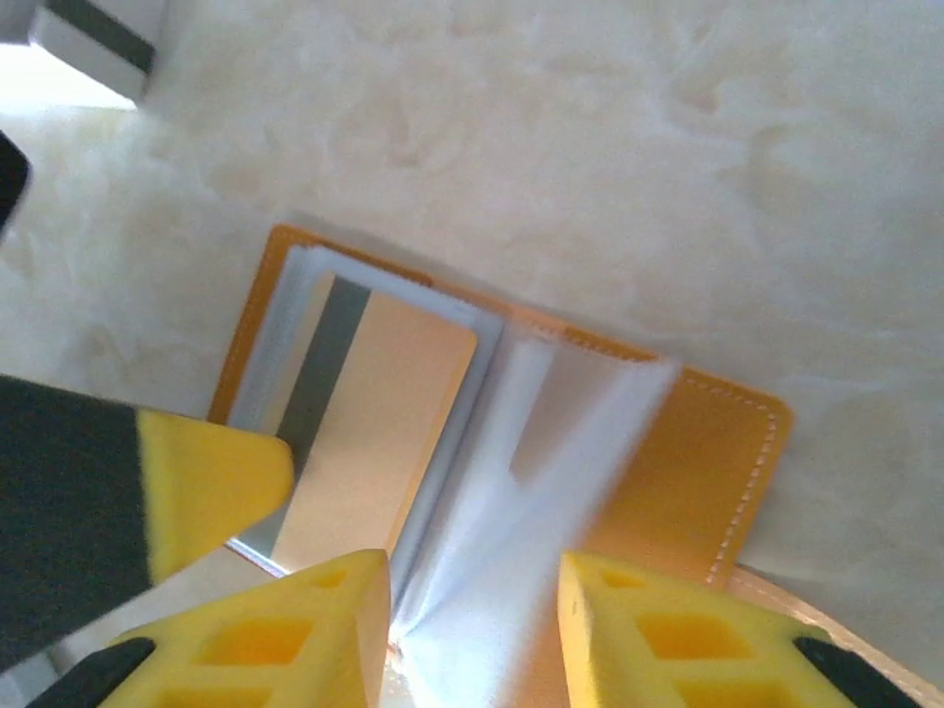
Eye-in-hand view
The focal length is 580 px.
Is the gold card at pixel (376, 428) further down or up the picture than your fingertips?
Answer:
Up.
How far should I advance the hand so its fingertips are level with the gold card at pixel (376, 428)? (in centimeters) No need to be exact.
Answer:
About 7cm.
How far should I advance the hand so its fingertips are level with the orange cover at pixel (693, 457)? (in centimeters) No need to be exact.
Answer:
About 5cm.
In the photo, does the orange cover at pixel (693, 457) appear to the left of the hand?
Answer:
No.
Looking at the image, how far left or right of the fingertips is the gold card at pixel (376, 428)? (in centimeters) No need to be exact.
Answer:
3cm to the left.
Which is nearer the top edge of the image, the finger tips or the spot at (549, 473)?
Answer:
The spot at (549, 473).
